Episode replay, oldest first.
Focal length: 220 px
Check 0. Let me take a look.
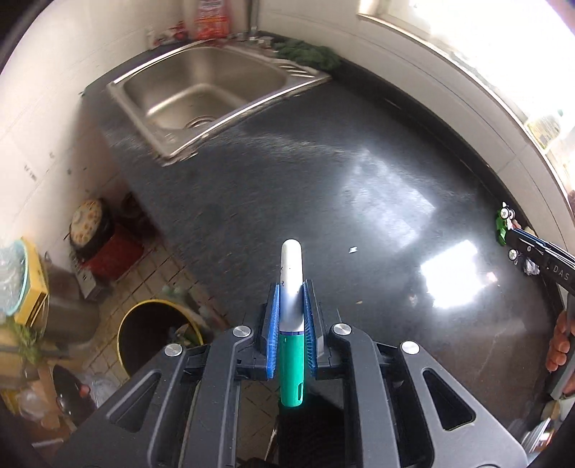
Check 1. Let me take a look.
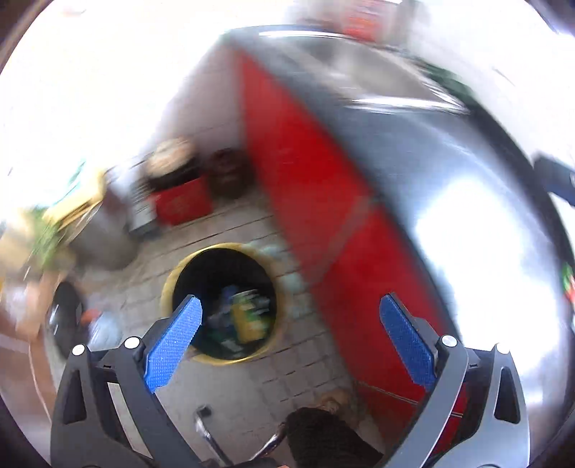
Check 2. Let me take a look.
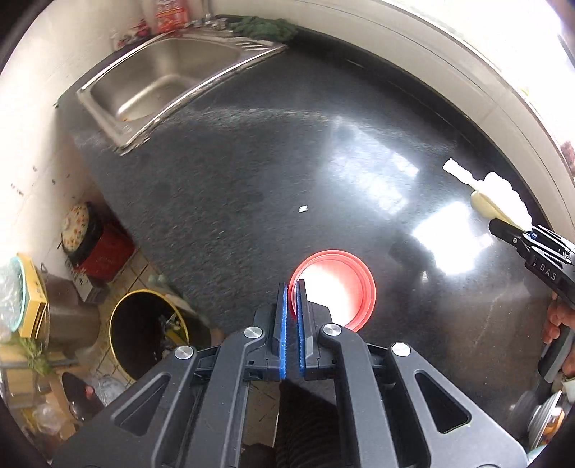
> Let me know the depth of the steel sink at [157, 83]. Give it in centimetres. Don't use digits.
fifty-one centimetres
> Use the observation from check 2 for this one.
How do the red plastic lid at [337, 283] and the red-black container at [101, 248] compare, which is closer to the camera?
the red plastic lid
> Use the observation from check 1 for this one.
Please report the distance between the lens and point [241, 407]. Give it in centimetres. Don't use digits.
sixty-six centimetres
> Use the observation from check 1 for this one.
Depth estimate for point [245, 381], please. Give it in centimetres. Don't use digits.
seventy-two centimetres
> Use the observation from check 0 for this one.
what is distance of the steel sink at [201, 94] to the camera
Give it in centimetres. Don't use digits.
fifty-eight centimetres
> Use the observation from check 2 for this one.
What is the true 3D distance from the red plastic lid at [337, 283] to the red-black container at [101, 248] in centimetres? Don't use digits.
one hundred one centimetres
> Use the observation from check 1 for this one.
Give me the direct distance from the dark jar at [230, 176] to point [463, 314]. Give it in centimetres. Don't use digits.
ninety-four centimetres
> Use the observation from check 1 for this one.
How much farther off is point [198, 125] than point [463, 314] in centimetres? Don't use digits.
seventy-one centimetres
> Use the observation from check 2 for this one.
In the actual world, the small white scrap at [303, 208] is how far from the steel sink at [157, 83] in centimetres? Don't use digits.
seventy-one centimetres
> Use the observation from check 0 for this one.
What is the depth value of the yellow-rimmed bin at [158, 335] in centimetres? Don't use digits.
fifty-four centimetres
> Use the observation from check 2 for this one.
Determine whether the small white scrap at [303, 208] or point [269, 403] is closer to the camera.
the small white scrap at [303, 208]
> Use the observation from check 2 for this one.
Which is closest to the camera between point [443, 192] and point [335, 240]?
point [335, 240]
